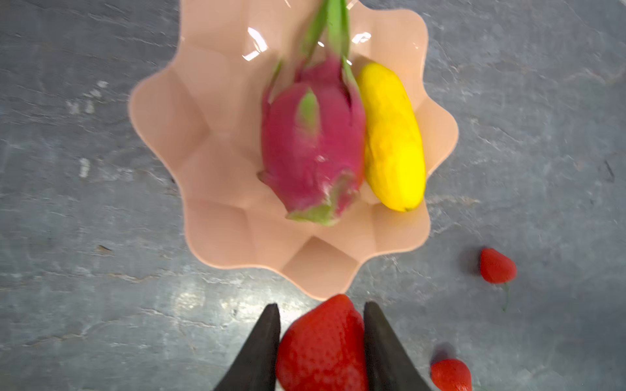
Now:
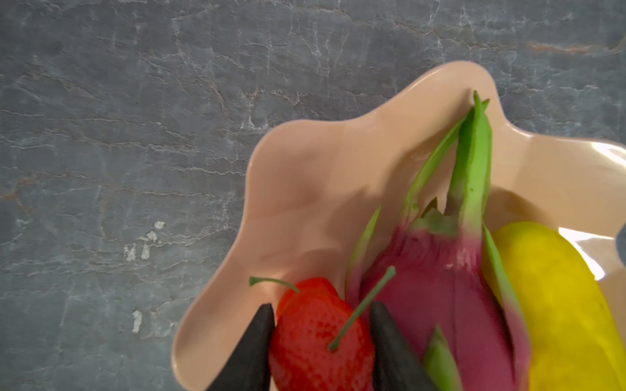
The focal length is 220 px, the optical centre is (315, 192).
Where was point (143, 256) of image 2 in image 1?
[87, 111]
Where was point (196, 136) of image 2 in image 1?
[134, 11]
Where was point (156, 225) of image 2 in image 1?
[100, 84]
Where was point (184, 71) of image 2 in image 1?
out of view
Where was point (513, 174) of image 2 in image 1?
[368, 43]
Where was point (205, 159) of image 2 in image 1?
[143, 32]
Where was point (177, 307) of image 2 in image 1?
[124, 155]
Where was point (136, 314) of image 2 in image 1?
[83, 161]
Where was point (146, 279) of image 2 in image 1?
[92, 131]
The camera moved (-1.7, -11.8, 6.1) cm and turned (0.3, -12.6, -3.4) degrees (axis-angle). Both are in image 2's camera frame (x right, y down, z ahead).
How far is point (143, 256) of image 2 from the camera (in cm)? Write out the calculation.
Match in image 1: (87, 111)
Lens distortion: small
Without the rotation = (87, 111) rotated by (-0.3, 12.6, 3.4) degrees = (174, 116)
Disparity in y = 116 - 256 = -140 px
Pixels from centre = 116 - 192 = -76 px
Depth = (focal length * move down - pixels from centre * move ahead) / disparity = (220 * (-11.8) - (-76) * 6.1) / (-140) = (-2596 - (-463.6)) / (-140) = -2132.4 / (-140) = 15.2 cm
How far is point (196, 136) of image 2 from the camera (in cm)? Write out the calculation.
Match in image 1: (134, 11)
Lens distortion: small, but non-square pixels can throw off triangulation
Depth: about 16.3 cm
